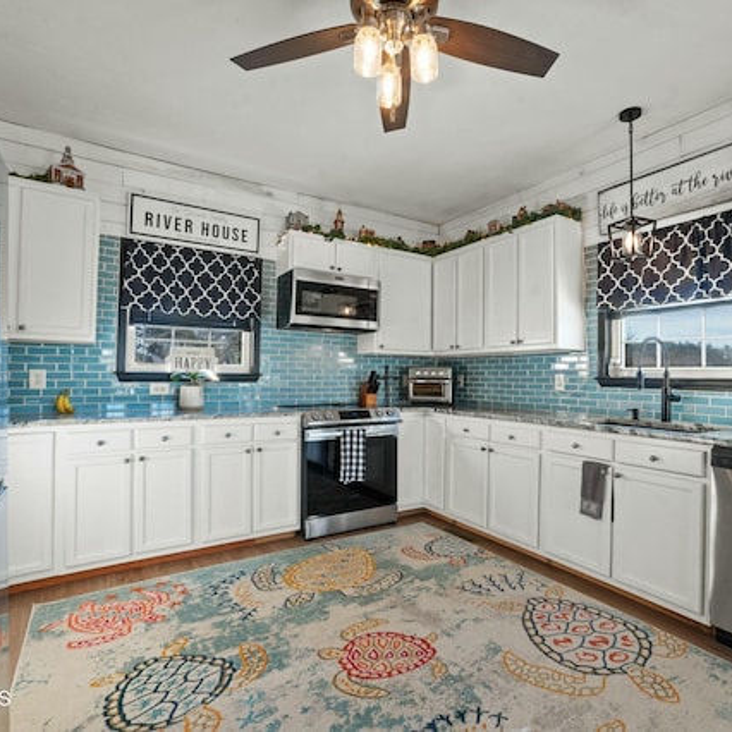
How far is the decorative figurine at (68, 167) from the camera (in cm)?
315.4
